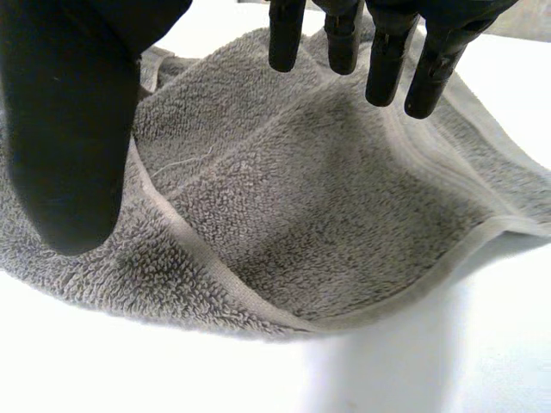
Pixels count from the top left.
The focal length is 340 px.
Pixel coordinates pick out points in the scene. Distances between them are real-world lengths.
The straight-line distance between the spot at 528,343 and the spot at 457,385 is 1.4 inches.
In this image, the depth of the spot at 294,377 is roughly 4.6 inches.
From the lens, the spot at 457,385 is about 4.5 inches away.
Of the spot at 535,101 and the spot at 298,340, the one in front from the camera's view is the spot at 298,340.
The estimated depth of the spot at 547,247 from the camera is 6.4 inches.
